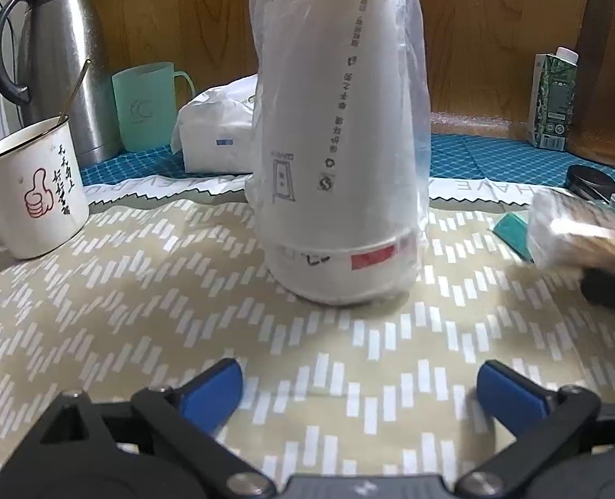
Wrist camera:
### How far away from the viewer does the point at (555, 156) sit?
37.4 centimetres

### Can the camera see the patterned table right now? Answer yes or no.
yes

### tall bagged white roll visible? Answer yes or no.
yes

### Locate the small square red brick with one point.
This image doesn't seem to have a small square red brick in it.

